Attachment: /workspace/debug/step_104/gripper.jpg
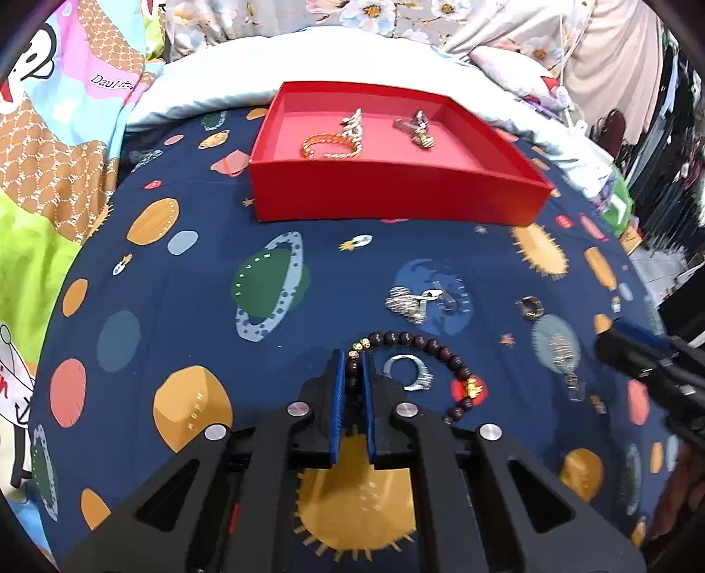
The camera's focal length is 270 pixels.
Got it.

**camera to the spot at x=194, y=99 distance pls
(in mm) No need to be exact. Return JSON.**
{"answer_mm": 270}

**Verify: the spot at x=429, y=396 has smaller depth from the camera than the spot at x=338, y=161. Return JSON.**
{"answer": true}

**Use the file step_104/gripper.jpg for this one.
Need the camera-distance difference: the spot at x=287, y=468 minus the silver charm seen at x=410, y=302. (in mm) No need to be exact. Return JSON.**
{"answer_mm": -101}

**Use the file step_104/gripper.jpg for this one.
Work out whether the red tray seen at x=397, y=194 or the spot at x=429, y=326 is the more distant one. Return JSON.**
{"answer": "red tray seen at x=397, y=194"}

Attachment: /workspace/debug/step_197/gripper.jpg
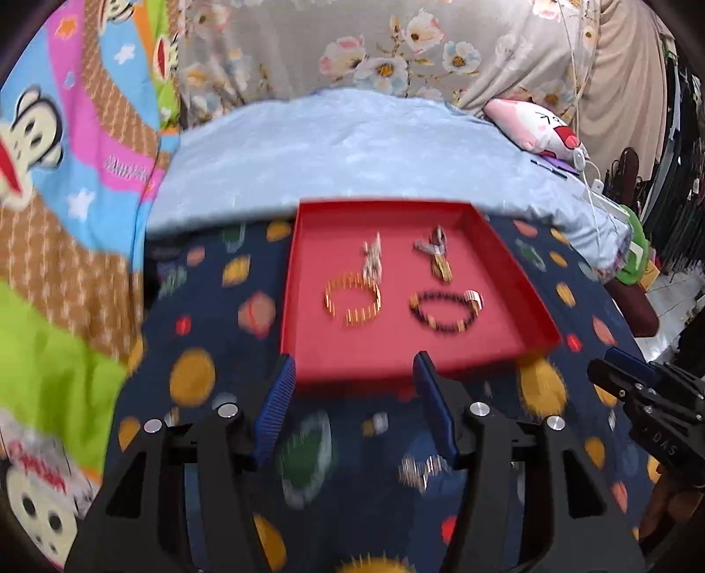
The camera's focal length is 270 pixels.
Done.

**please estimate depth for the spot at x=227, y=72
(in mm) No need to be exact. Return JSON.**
{"answer_mm": 713}

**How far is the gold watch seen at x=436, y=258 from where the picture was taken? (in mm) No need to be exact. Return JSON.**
{"answer_mm": 321}

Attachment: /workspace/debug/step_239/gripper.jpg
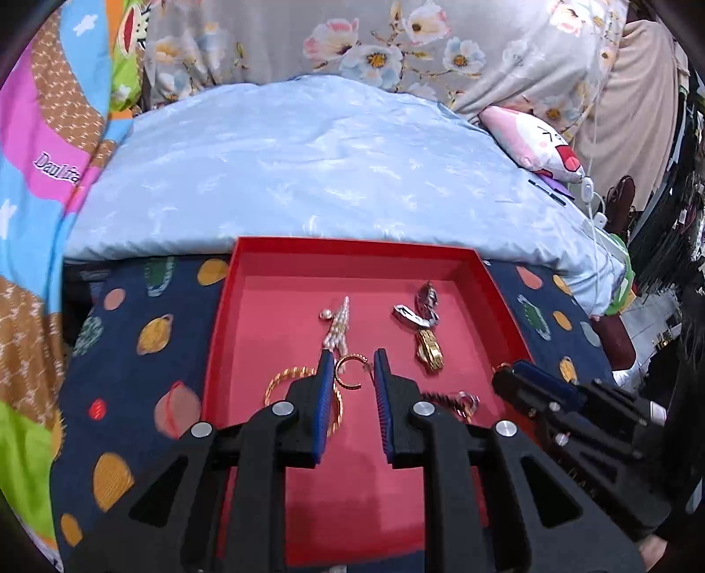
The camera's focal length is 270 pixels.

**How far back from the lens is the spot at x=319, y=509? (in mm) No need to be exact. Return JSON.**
{"answer_mm": 135}

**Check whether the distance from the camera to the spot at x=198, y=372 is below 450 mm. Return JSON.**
{"answer": true}

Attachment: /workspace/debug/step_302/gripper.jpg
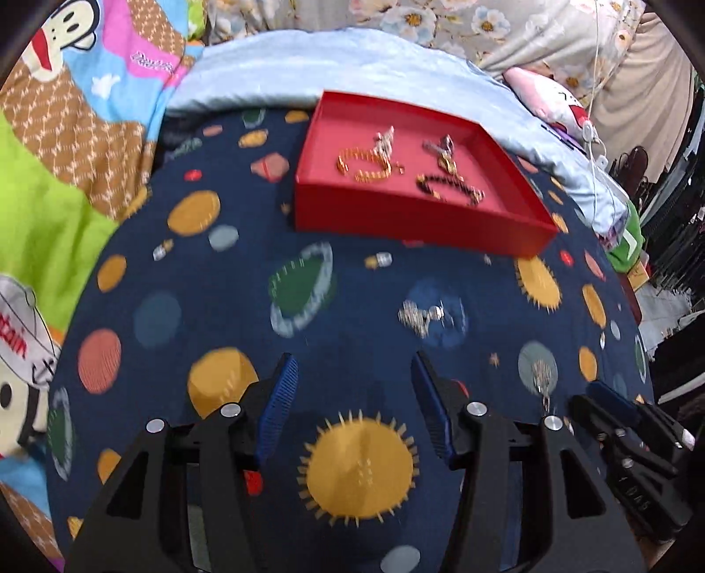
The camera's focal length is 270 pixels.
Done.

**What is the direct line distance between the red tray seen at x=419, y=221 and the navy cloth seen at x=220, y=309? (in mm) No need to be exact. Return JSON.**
{"answer_mm": 159}

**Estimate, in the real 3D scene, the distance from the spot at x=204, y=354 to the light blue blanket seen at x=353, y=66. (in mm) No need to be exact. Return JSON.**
{"answer_mm": 619}

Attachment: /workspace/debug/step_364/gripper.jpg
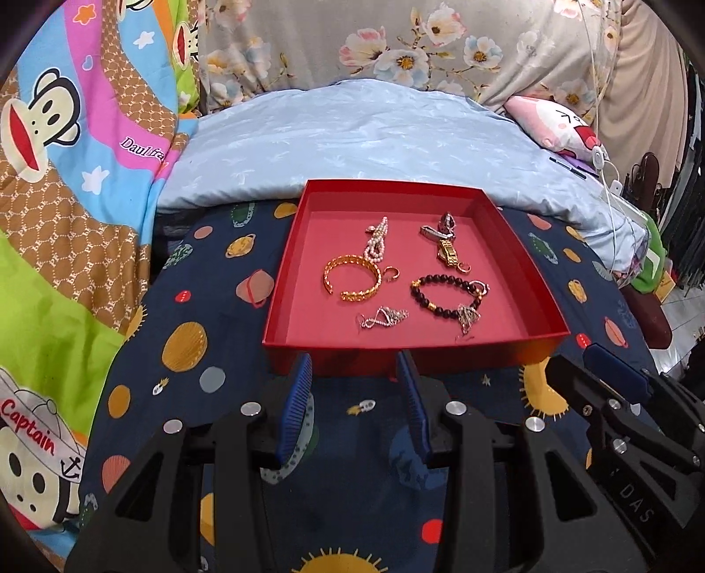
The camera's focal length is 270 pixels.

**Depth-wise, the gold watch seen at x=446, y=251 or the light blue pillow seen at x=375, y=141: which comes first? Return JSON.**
{"answer": "gold watch"}

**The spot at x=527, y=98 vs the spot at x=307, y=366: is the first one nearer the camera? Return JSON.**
{"answer": false}

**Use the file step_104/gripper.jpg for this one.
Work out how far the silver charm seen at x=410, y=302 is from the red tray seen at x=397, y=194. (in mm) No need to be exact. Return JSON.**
{"answer_mm": 74}

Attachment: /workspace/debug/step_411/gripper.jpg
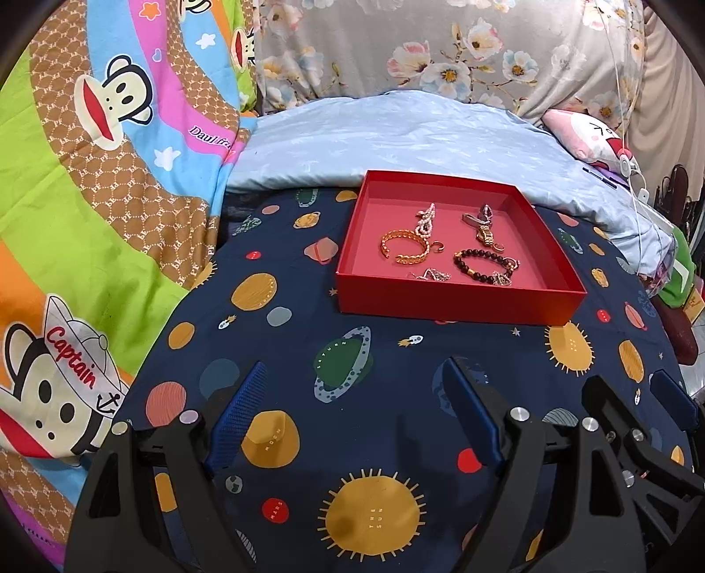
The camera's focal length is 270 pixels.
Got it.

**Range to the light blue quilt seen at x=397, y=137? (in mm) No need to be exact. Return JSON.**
{"answer_mm": 564}

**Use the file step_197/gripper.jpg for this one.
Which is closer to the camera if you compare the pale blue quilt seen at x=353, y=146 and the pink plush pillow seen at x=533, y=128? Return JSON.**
{"answer": "pale blue quilt"}

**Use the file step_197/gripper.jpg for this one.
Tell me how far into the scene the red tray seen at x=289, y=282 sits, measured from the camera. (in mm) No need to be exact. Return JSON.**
{"answer_mm": 237}

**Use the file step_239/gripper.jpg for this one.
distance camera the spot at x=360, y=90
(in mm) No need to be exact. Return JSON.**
{"answer_mm": 747}

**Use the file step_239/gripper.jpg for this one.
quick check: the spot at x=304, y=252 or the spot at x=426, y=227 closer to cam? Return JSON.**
{"answer": "spot at x=304, y=252"}

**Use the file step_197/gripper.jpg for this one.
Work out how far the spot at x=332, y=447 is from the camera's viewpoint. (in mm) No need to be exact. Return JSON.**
{"answer_mm": 180}

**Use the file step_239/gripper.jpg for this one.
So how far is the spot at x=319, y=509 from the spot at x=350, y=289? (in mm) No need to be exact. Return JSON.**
{"answer_mm": 196}

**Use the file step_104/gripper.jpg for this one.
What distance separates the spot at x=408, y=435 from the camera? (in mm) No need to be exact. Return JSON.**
{"answer_mm": 71}

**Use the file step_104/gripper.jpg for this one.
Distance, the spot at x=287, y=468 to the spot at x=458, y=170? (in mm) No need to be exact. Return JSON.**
{"answer_mm": 184}

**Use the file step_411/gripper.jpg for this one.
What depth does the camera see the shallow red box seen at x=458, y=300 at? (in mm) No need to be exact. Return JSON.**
{"answer_mm": 218}

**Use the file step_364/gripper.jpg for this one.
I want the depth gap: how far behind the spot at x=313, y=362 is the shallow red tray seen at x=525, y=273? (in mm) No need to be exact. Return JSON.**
{"answer_mm": 55}

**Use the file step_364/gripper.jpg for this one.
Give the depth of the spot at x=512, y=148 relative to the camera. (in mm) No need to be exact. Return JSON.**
{"answer_mm": 587}

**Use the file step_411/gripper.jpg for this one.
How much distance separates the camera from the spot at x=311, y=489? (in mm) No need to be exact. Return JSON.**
{"answer_mm": 145}

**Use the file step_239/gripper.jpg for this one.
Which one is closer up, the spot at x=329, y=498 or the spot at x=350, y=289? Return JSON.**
{"answer": "spot at x=329, y=498"}

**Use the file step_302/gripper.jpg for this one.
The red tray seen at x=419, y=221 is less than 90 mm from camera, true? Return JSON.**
{"answer": false}

